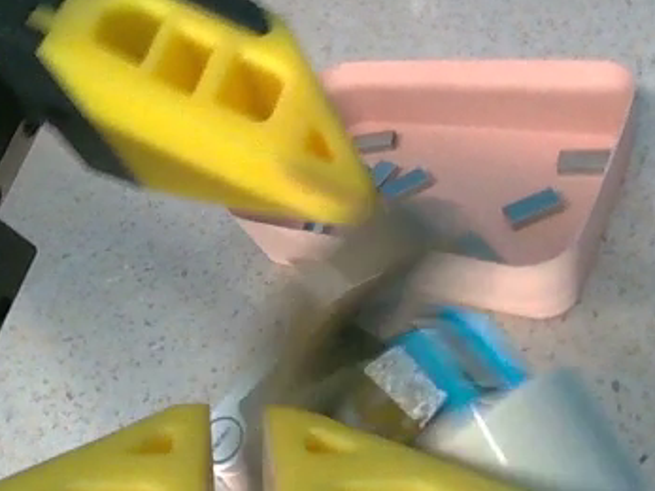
Query: Where along the depth axis is the spot at [501, 163], counting from the camera?
Result: 40.0 cm
Query: What's the camera's distance to the spot at [17, 108]?
Result: 14.5 cm
Query: So how far away from us is the spot at [563, 344] in this picture?
Result: 32.3 cm
Query: Could you check which is nearer to the camera, the spot at [355, 229] or the spot at [302, 6]?
Result: The spot at [355, 229]
